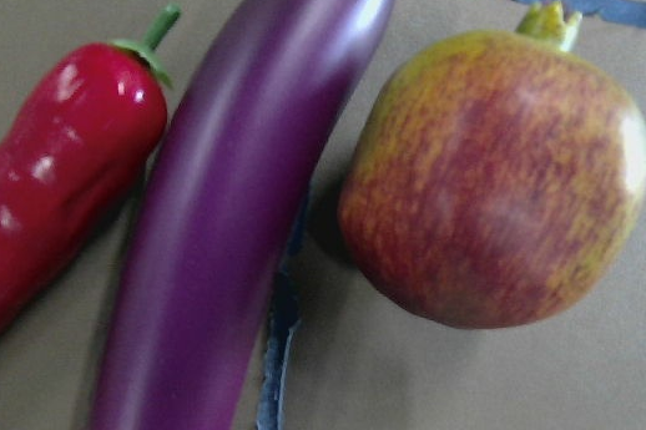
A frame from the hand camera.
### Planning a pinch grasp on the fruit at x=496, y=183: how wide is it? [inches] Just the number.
2.9

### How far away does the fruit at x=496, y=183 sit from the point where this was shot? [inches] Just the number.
4.8

